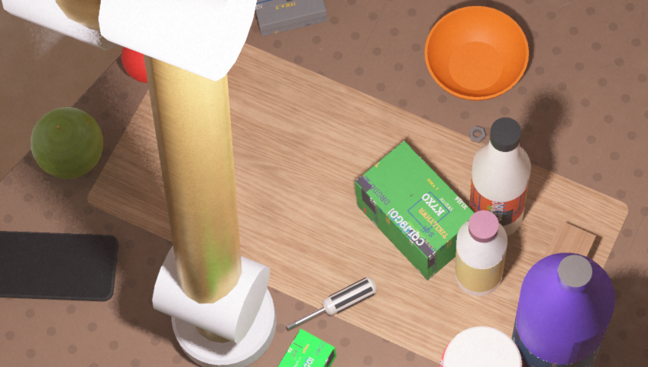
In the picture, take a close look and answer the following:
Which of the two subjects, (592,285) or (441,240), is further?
(441,240)

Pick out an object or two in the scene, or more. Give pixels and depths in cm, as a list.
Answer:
- nut [479, 131]: 178.2 cm

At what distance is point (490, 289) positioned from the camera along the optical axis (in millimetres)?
1702

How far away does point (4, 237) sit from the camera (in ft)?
5.795

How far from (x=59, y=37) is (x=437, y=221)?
0.733 meters

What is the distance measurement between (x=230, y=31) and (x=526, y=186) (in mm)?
541

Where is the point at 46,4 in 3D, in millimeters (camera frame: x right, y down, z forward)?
(-228, -147, 1296)

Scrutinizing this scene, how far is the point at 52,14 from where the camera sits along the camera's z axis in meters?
1.299

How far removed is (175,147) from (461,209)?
1.481 feet

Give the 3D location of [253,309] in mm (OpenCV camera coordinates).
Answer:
(-72, 128, 1609)

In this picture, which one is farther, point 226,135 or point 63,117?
point 63,117

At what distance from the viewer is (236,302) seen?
61.32 inches

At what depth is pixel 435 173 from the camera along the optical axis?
5.540 feet

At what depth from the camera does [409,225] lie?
5.477ft

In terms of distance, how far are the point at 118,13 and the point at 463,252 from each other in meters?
0.571

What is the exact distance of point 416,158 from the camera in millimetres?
1696

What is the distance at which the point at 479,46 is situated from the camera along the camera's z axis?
182.1cm
